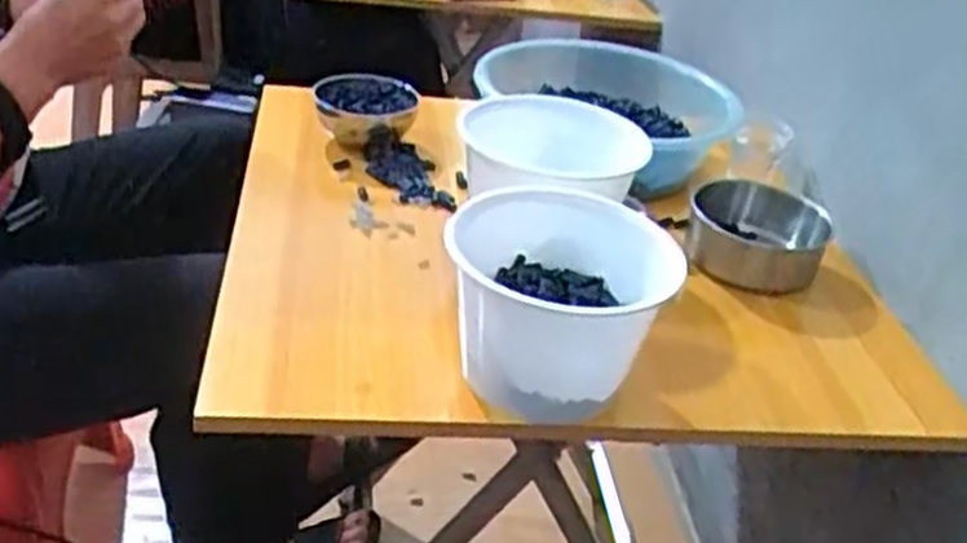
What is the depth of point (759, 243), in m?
0.918
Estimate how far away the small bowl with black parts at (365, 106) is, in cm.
111.0
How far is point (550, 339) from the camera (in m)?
0.671
